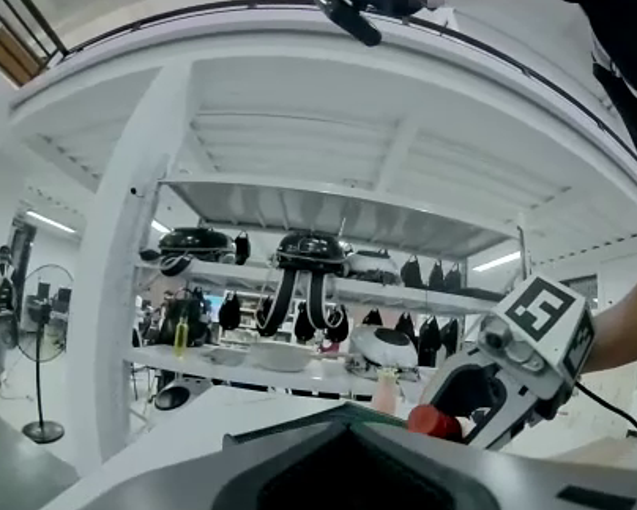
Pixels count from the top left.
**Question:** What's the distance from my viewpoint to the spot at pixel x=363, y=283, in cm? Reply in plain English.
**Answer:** The spot at pixel x=363, y=283 lies at roughly 93.3 cm from the camera.

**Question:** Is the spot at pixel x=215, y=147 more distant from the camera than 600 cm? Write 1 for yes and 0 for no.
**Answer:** 0

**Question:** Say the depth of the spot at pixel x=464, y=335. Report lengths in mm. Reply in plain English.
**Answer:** The spot at pixel x=464, y=335 has a depth from the camera of 1400 mm.

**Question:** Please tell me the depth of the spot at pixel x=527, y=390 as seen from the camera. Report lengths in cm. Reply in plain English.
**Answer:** The camera is separated from the spot at pixel x=527, y=390 by 13.5 cm.

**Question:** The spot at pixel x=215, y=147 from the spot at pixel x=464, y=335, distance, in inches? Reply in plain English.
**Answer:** In the real scene, the spot at pixel x=215, y=147 and the spot at pixel x=464, y=335 are separated by 114.5 in, point to point.

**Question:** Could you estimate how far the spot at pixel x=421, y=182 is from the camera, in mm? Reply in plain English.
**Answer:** The spot at pixel x=421, y=182 has a depth from the camera of 2509 mm.

